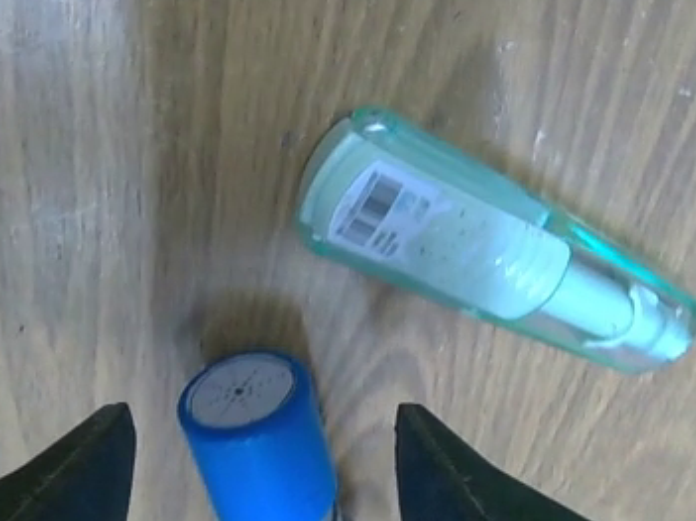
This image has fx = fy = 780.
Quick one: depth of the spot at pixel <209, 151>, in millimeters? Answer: ~141 mm
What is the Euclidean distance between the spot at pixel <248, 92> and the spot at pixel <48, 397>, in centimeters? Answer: ~8.3 cm
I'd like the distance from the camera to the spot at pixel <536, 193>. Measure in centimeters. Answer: ~15.1 cm
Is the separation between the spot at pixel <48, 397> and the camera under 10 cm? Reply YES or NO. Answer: NO
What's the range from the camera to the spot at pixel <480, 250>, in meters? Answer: ~0.140 m
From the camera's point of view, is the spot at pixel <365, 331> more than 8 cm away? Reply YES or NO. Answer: YES
